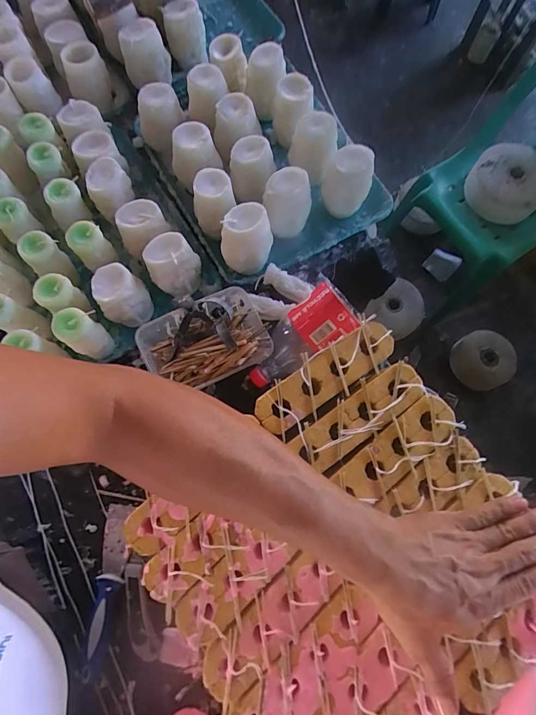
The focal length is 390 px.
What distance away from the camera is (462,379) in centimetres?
134.7

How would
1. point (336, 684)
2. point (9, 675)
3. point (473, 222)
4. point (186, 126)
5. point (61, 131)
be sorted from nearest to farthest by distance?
point (9, 675) → point (336, 684) → point (186, 126) → point (61, 131) → point (473, 222)

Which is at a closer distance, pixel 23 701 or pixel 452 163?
pixel 23 701

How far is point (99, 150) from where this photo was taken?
2.195 ft

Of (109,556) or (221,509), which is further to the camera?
(109,556)

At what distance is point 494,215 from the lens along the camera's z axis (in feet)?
3.514

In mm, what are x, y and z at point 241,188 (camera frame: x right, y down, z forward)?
(-47, -301, 688)

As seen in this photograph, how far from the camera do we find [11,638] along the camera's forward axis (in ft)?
0.894

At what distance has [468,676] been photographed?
0.342 m

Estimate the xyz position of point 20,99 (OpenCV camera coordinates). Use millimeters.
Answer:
(-472, -491, 737)

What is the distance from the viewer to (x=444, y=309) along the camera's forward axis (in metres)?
1.272

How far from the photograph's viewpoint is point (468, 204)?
1116 millimetres

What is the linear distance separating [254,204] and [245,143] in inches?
4.47

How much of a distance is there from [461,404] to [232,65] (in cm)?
128.6

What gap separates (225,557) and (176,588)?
0.051 meters

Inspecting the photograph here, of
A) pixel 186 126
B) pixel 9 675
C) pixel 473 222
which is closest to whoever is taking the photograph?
pixel 9 675

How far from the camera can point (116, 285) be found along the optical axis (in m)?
0.580

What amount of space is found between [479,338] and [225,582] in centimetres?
125.0

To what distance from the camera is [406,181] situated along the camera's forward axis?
1474mm

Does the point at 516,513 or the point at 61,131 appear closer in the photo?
the point at 516,513

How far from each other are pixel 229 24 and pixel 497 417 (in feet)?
4.692

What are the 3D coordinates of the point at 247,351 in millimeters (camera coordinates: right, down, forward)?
(-29, -9, 545)

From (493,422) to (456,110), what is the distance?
3.987 feet
